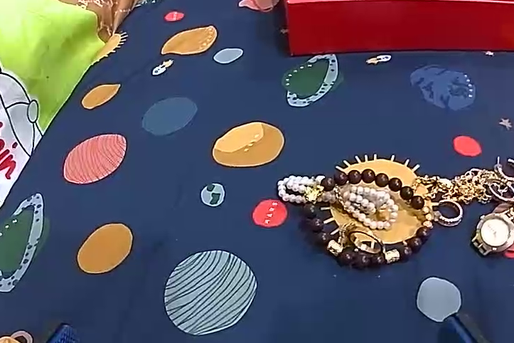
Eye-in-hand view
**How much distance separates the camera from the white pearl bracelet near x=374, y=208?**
0.231 meters

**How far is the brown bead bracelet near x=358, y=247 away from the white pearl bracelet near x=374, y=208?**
0.024 meters

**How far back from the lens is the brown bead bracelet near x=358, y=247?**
0.223 meters

